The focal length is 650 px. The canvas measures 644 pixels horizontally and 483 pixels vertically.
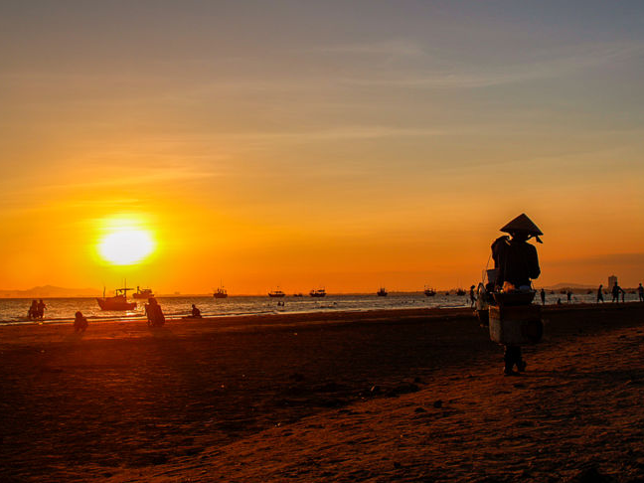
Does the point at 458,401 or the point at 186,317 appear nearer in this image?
the point at 458,401

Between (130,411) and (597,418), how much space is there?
8.24 metres

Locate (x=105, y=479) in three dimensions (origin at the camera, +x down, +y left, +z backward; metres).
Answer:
(2.89, 2.62, -7.95)

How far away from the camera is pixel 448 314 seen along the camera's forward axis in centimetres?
5602

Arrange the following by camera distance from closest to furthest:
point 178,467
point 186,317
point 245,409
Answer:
point 178,467 < point 245,409 < point 186,317

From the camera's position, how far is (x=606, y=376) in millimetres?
10660

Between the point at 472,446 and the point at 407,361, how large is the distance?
1248 cm

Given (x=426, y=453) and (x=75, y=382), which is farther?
(x=75, y=382)

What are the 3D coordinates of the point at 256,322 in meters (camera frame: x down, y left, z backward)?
(6.34, 5.08, -50.93)

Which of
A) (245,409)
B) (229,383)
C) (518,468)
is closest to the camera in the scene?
(518,468)

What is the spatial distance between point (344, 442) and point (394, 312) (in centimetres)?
6258

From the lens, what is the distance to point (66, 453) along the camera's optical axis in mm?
9333

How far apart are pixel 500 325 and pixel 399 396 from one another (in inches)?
97.6

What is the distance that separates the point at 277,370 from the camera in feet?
58.3

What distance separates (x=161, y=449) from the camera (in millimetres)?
9341

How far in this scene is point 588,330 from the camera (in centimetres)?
3022

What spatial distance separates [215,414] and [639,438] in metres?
7.39

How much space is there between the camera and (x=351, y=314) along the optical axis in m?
66.7

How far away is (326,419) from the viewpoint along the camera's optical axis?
34.2ft

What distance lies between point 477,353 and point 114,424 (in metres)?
12.9

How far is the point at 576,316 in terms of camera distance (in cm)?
4525

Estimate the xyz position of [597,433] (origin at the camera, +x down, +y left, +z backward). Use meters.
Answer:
(2.06, -2.95, -6.93)

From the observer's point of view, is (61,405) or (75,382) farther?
(75,382)
